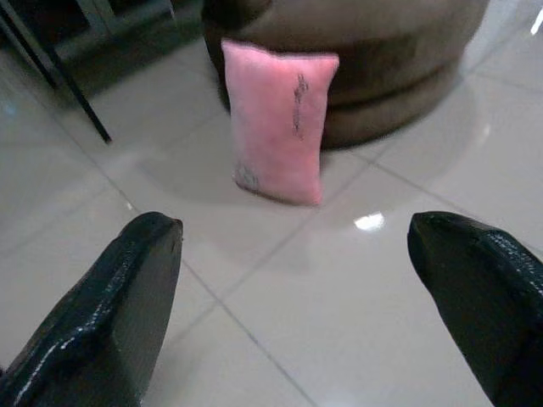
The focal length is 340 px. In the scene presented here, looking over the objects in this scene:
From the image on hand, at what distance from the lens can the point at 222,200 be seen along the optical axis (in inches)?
38.24

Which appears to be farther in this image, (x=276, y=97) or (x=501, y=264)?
(x=276, y=97)

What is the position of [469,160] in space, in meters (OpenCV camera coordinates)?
(0.551, -0.108, 0.949)

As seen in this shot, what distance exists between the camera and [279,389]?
65.6cm

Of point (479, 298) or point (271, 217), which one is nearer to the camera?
point (479, 298)

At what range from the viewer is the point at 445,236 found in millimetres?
84

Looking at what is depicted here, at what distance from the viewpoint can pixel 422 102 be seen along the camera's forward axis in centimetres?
98.2

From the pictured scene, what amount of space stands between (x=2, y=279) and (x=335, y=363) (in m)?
0.843

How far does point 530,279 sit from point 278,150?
76.8cm

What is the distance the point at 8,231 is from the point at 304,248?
2.780 ft

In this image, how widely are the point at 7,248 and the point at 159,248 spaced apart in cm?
111.5

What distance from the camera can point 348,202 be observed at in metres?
0.910

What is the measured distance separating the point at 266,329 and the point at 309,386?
0.139 m

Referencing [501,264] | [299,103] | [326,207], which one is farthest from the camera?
[326,207]

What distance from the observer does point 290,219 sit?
0.900 m

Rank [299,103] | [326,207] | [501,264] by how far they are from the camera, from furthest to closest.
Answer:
[326,207], [299,103], [501,264]

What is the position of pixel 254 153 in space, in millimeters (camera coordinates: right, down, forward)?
(-41, -113, 853)

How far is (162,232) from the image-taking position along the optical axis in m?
0.083

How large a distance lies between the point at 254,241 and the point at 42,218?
2.100 feet

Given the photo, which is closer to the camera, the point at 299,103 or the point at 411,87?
the point at 299,103

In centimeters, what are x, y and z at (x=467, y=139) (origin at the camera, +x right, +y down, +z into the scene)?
(57.6, -17.6, 100.0)

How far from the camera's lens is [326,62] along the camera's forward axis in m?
0.708

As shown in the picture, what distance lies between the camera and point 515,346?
0.064 meters
